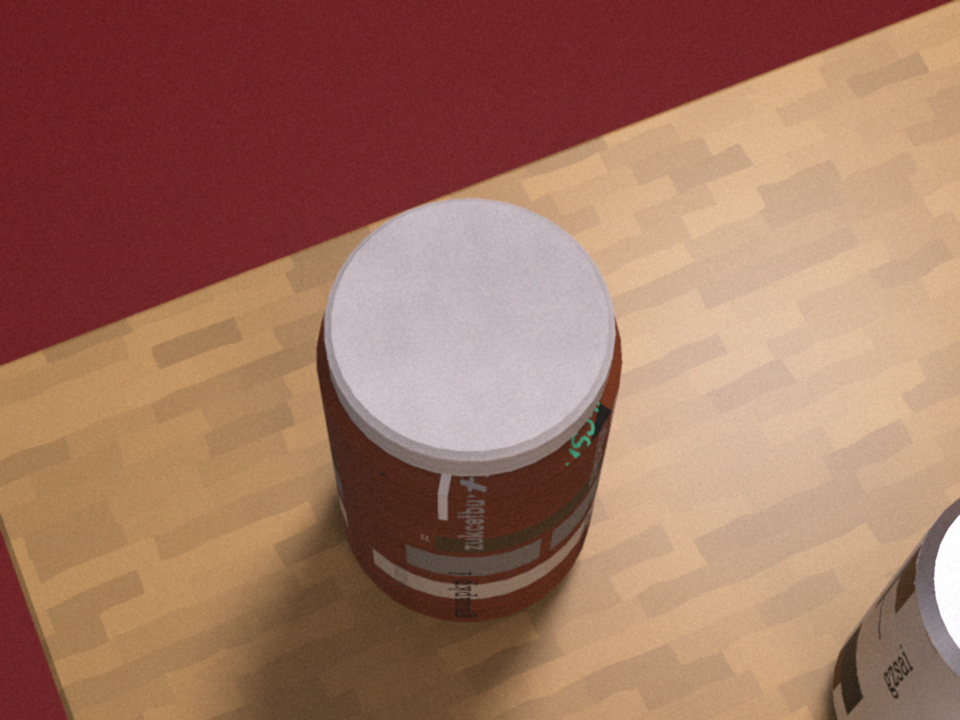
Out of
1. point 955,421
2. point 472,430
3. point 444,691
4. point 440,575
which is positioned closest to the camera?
point 472,430

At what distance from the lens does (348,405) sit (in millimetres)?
465

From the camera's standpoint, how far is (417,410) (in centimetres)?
45.9

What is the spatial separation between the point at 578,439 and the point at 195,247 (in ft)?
3.77

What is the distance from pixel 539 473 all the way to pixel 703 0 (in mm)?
1301

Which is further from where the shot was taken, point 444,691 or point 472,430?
point 444,691

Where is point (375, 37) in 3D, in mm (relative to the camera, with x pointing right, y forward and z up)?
(-100, 1677, 307)

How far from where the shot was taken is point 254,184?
5.279ft

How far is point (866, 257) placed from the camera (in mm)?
645

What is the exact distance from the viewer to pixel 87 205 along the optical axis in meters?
1.60

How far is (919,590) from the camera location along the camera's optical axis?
469 millimetres

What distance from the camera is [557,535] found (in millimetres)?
530

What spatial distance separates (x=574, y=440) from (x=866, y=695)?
0.13 m

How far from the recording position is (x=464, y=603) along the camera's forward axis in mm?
560

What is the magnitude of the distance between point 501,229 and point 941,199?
0.24 m

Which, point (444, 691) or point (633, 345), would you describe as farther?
point (633, 345)

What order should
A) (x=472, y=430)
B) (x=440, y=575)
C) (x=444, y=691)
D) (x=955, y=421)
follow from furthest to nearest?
(x=955, y=421)
(x=444, y=691)
(x=440, y=575)
(x=472, y=430)

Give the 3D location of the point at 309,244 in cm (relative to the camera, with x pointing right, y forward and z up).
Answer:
(-15.3, 158.4, 10.4)

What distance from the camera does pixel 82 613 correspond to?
1.921ft

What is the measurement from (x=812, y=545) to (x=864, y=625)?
0.06 meters

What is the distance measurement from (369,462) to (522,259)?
0.07m

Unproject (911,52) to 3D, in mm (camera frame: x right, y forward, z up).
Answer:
(167, 682, 119)

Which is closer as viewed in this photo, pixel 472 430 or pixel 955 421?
pixel 472 430
